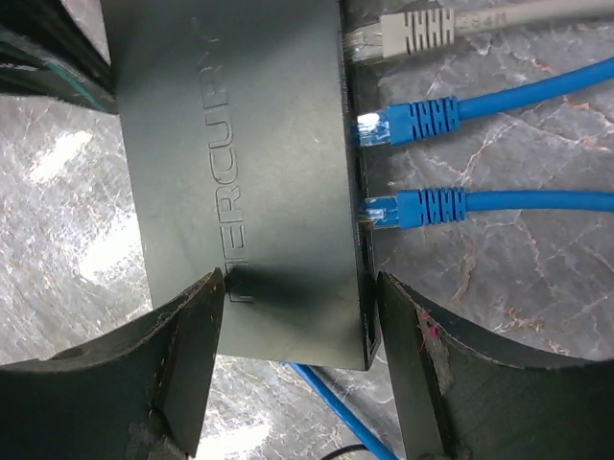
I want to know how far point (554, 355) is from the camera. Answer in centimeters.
Around 7.0 cm
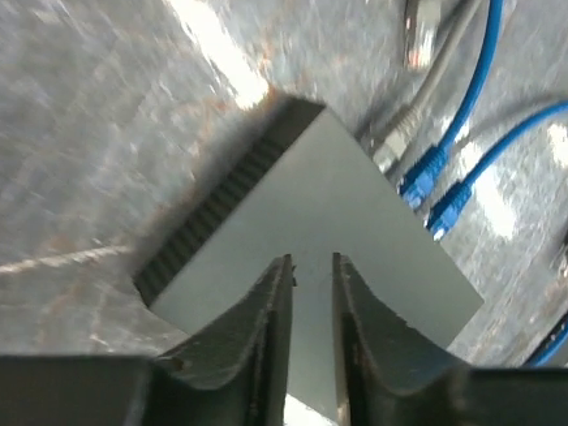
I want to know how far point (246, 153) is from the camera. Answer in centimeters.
Around 20.8 cm
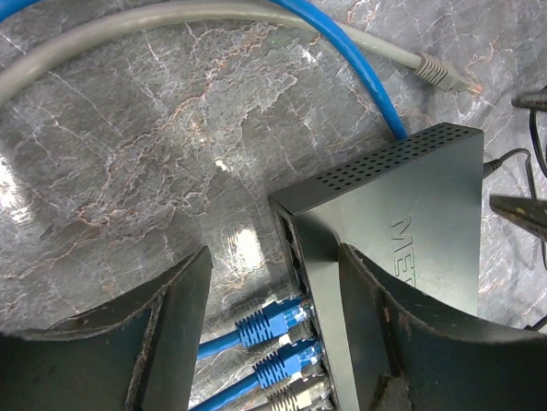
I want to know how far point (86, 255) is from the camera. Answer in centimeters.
Around 13.0 cm
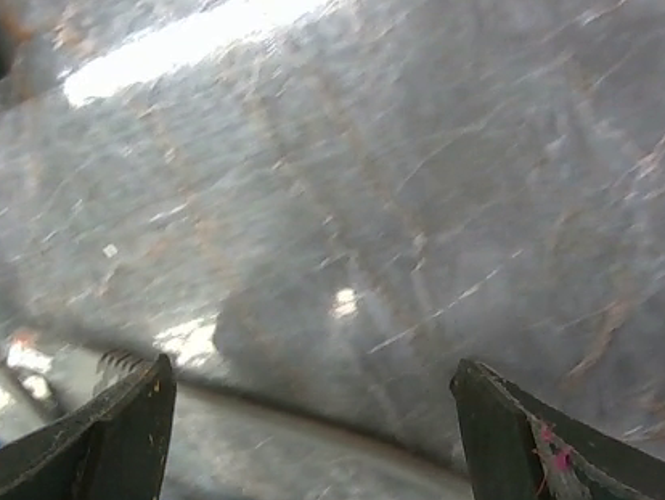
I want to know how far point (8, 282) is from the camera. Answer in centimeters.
Around 17.5 cm
